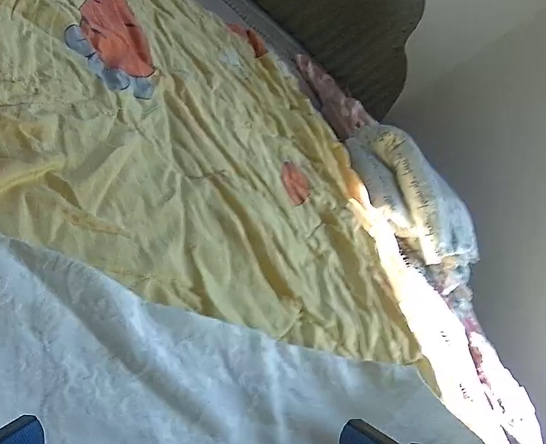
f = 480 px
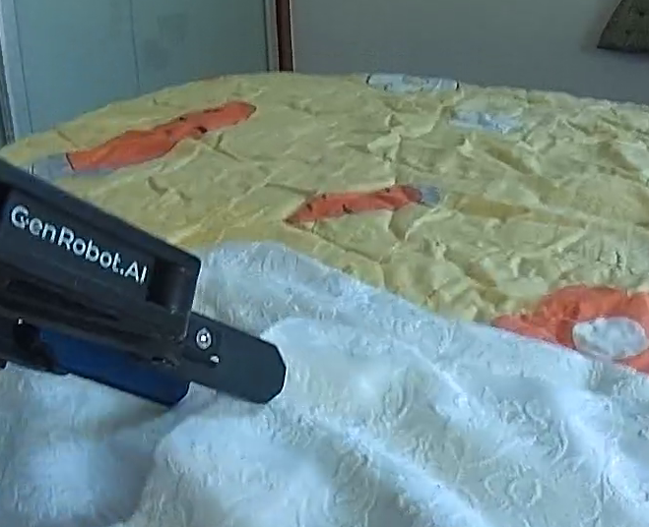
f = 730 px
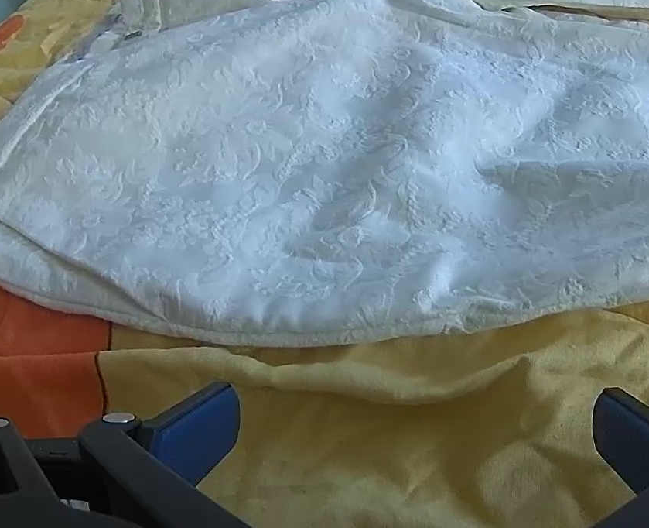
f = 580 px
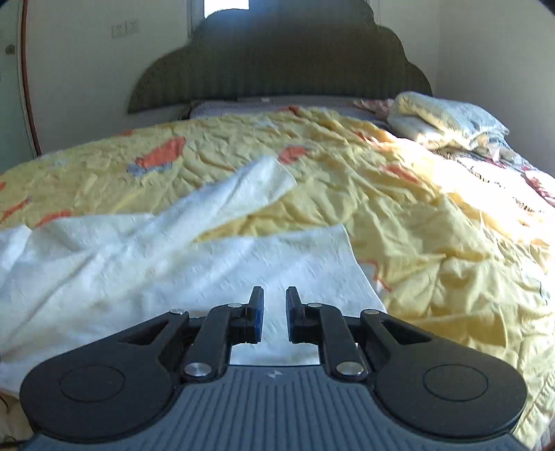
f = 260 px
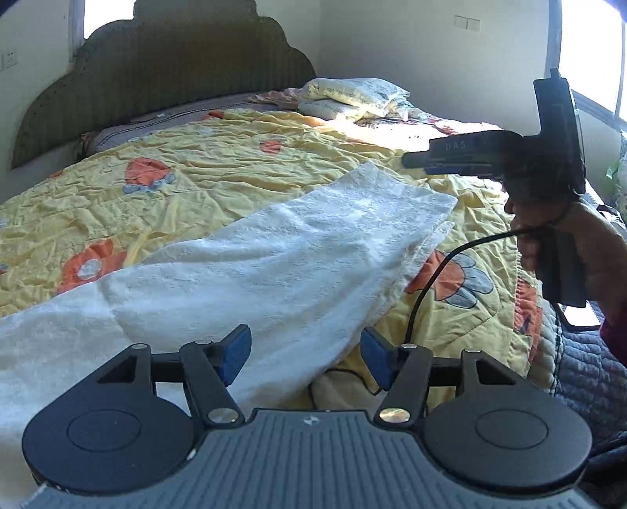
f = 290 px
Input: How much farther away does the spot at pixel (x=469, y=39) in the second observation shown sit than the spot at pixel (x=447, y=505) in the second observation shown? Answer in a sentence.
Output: Relative to the spot at pixel (x=447, y=505) in the second observation shown, the spot at pixel (x=469, y=39) in the second observation shown is further back by 54.0 inches.
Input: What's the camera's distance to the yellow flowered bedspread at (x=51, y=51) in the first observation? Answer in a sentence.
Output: The z-distance from the camera to the yellow flowered bedspread at (x=51, y=51) in the first observation is 12.3 inches.
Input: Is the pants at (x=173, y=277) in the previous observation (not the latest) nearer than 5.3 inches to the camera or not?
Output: no
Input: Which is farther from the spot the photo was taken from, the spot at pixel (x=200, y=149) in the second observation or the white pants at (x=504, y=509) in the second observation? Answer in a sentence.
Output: Of the two, the spot at pixel (x=200, y=149) in the second observation and the white pants at (x=504, y=509) in the second observation, the farther is the spot at pixel (x=200, y=149) in the second observation.
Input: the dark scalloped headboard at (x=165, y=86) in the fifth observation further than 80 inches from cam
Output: no
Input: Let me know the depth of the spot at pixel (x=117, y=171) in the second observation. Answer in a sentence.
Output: Seen from the camera, the spot at pixel (x=117, y=171) in the second observation lies at a depth of 22.0 inches.
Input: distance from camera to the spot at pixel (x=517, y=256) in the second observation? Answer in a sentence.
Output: In camera coordinates, the spot at pixel (x=517, y=256) in the second observation has a depth of 14.6 inches.
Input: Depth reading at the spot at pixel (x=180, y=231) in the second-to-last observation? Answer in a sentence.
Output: The camera depth at the spot at pixel (x=180, y=231) in the second-to-last observation is 9.4 inches.
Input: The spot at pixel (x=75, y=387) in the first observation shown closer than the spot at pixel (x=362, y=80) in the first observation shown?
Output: yes
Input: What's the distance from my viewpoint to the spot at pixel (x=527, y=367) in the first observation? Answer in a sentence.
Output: The camera is separated from the spot at pixel (x=527, y=367) in the first observation by 67.0 inches.
